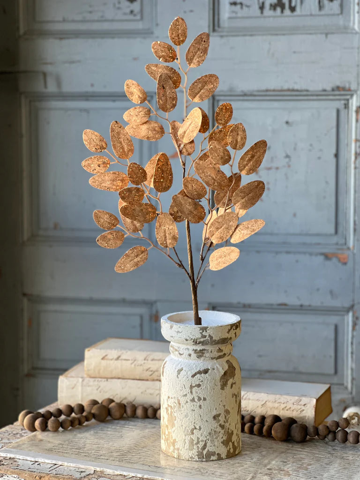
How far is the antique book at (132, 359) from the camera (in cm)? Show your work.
Endpoints: (84, 350), (168, 355)
Actual span ~ 14.7 cm
Span in pixels = sqrt((168 - 84)**2 + (355 - 350)**2) = 84 px
Focal length ~ 600 px
Depth = focal length * actual span / span in pixels = 600 * 14.7 / 84 = 105.0 cm
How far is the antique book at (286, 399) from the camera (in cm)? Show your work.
Endpoints: (241, 398), (332, 405)
Actual span ~ 14.8 cm
Span in pixels = sqrt((332 - 241)**2 + (405 - 398)**2) = 91 px
Depth = focal length * actual span / span in pixels = 600 * 14.8 / 91 = 97.6 cm
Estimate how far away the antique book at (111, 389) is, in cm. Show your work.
Endpoints: (58, 383), (159, 386)
Actual span ~ 18.1 cm
Span in pixels = sqrt((159 - 58)**2 + (386 - 383)**2) = 101 px
Depth = focal length * actual span / span in pixels = 600 * 18.1 / 101 = 107.5 cm
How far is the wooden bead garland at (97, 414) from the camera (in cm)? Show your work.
Endpoints: (19, 424), (158, 408)
Actual span ~ 23.5 cm
Span in pixels = sqrt((158 - 19)**2 + (424 - 408)**2) = 140 px
Depth = focal length * actual span / span in pixels = 600 * 23.5 / 140 = 100.7 cm
